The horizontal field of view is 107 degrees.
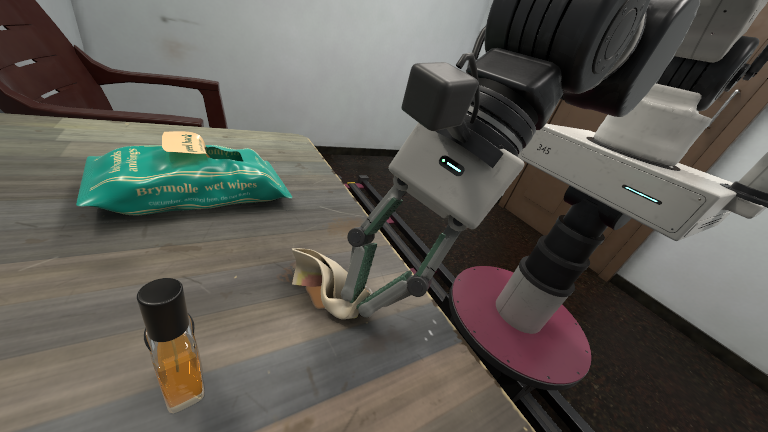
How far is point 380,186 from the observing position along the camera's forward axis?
217.6cm

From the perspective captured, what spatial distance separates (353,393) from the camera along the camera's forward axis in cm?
19.7

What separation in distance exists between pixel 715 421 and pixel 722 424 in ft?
0.081

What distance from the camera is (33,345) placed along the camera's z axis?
0.579 feet

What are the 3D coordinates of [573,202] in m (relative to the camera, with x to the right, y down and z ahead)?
(0.516, -0.037, 0.774)

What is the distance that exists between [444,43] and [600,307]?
2240mm

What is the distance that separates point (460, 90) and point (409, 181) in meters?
0.089

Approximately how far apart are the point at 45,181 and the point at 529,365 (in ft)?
3.410

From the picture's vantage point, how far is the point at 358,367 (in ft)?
0.699

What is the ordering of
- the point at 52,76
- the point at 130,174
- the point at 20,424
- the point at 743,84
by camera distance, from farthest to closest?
the point at 743,84
the point at 52,76
the point at 130,174
the point at 20,424

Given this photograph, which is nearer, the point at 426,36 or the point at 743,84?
the point at 743,84

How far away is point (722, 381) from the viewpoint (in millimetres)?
1306

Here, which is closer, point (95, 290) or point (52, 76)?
point (95, 290)

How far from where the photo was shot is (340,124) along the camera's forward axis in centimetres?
237.3

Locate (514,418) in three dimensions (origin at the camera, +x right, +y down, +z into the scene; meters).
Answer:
(0.096, 0.149, 0.209)

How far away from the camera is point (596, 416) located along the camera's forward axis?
101.5 cm

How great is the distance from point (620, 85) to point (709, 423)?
1657mm

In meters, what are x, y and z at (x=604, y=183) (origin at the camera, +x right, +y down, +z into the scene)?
(0.475, -0.070, 0.613)

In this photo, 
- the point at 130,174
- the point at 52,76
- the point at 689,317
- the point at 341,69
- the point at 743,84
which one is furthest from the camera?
the point at 341,69

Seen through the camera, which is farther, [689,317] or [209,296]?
[689,317]

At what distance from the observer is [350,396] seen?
0.640ft

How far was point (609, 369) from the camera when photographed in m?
1.208

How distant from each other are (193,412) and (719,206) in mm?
828
